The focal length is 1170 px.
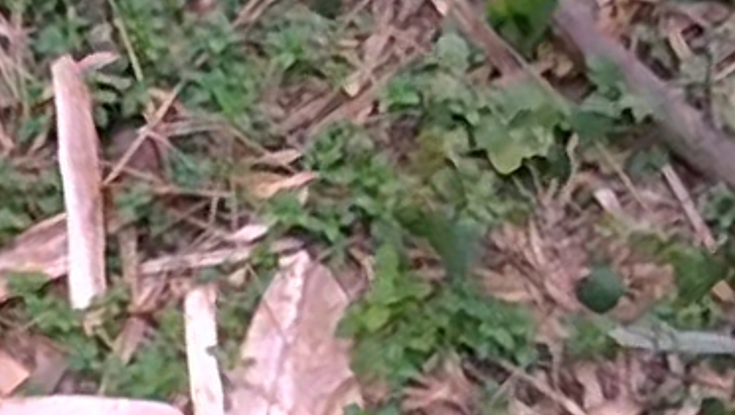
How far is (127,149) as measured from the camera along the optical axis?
1.721 metres

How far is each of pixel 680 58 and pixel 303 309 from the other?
75.0 centimetres

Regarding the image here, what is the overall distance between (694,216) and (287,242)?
1.977 feet

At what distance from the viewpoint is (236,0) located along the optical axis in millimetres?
1906

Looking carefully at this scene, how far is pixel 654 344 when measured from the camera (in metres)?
1.608

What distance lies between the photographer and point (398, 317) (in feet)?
5.235

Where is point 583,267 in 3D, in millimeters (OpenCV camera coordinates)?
(314, 87, 1706)

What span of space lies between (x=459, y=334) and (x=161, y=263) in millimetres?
447

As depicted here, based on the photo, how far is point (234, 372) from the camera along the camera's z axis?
62.38 inches

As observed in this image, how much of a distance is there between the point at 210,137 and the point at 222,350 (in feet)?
1.116

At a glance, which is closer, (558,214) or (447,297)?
(447,297)

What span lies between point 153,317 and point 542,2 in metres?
0.762

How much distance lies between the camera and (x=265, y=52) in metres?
1.832

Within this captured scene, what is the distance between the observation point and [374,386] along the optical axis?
1579 millimetres

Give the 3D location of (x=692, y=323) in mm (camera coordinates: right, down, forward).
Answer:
(448, 159, 1625)

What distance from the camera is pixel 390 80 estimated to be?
181.1 cm

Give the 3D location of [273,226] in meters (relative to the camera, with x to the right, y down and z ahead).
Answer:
(-0.137, 0.027, 1.702)

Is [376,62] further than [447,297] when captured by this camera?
Yes

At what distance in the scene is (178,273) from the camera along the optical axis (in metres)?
1.680

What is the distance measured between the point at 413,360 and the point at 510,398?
14.2 cm

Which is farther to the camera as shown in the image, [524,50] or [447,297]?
[524,50]
